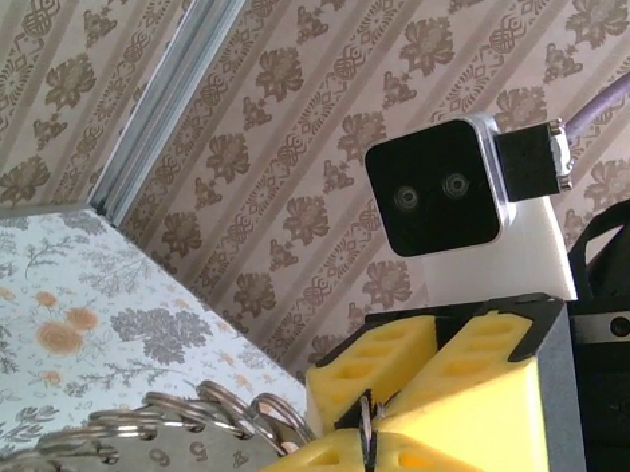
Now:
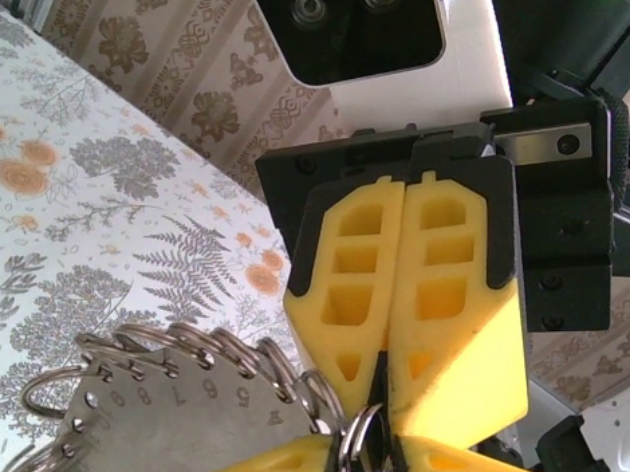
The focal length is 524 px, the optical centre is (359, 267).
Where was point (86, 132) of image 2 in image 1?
[130, 303]
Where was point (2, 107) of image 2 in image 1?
[62, 281]
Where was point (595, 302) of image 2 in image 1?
moved
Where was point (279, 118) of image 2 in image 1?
[312, 296]
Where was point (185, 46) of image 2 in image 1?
[233, 234]
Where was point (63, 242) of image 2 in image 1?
[79, 397]
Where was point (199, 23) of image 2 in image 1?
[245, 215]
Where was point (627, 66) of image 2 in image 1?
moved
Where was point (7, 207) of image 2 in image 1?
[37, 362]
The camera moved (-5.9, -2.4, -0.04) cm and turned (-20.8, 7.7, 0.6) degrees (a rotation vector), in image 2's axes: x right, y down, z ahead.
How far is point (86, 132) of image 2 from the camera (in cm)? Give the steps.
Match in image 1: (130, 303)
Lens distortion: small
Without the rotation = (130, 303) rotated by (20.8, -7.7, -0.6) degrees = (27, 106)
Disparity in x = 27 − 86 = -59 px
Pixels from centre = 27 − 359 = -332 px
Depth = (focal length × move right − pixels from centre × move ahead) ÷ disparity = (524 × (-5.9) − (-332) × (-0.04)) ÷ (-59) = (-3091.6 − 13.28) ÷ (-59) = -3104.88 ÷ (-59) = 52.6 cm
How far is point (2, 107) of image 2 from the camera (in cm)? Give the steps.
Match in image 1: (62, 281)
Lens distortion: small
Without the rotation = (62, 281) rotated by (20.8, -7.7, -0.6) degrees = (-63, 79)
Disparity in x = -63 − 2 = -65 px
Pixels from centre = -63 − 359 = -422 px
Depth = (focal length × move right − pixels from centre × move ahead) ÷ disparity = (524 × (-5.9) − (-422) × (-0.04)) ÷ (-65) = (-3091.6 − 16.88) ÷ (-65) = -3108.48 ÷ (-65) = 47.8 cm
